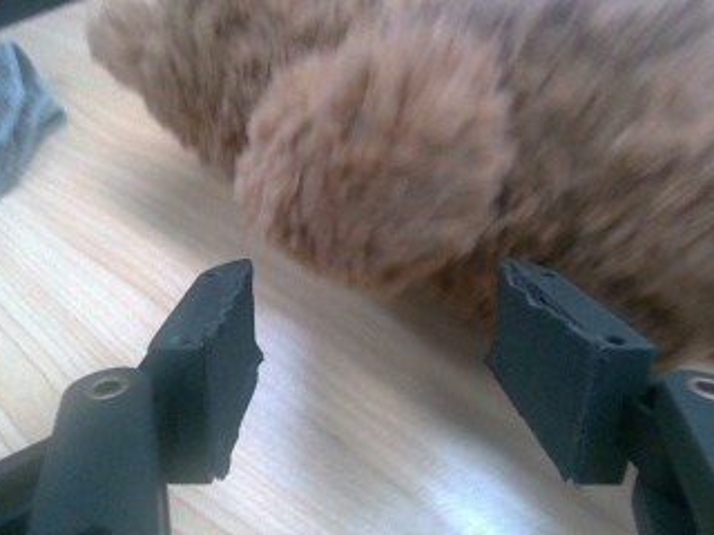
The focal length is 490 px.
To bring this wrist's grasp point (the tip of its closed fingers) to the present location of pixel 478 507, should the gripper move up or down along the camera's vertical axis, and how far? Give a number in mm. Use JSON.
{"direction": "down", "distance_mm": 65}

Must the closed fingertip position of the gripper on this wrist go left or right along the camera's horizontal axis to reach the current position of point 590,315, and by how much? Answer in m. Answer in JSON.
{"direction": "right", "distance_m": 0.034}

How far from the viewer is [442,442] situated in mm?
163

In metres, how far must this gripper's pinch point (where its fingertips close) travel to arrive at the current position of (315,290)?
0.098

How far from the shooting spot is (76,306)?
0.670 feet

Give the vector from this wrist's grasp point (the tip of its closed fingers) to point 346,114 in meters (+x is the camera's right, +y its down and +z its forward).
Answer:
(-0.006, -0.044, -0.001)

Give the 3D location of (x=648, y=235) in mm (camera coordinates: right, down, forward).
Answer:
(68, -8, 116)

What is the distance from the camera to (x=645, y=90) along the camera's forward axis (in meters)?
0.111

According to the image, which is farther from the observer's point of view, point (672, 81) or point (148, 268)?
point (148, 268)

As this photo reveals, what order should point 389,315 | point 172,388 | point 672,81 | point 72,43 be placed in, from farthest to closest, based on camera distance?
1. point 72,43
2. point 389,315
3. point 672,81
4. point 172,388

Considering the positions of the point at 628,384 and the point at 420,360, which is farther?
the point at 420,360

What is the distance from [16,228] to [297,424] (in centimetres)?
18.5

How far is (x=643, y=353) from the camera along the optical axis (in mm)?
71

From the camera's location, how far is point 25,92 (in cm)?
29.4

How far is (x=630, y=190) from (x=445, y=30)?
2.27 inches

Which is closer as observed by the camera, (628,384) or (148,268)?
(628,384)

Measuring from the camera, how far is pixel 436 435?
165mm

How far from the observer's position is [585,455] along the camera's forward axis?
0.246 ft

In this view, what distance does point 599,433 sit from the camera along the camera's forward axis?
0.074 meters

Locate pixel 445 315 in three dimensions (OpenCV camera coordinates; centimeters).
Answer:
(3.5, 1.9, 19.8)

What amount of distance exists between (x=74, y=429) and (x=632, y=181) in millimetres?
120

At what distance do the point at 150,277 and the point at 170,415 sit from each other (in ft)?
0.522

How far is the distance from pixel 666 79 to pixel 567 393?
7.8 centimetres

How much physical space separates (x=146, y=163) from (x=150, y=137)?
28 millimetres

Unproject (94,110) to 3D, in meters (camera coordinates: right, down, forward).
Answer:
(-0.176, -0.106, 0.315)

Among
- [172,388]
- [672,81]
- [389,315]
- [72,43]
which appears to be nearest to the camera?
[172,388]

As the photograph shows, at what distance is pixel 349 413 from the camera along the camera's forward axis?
0.559 ft
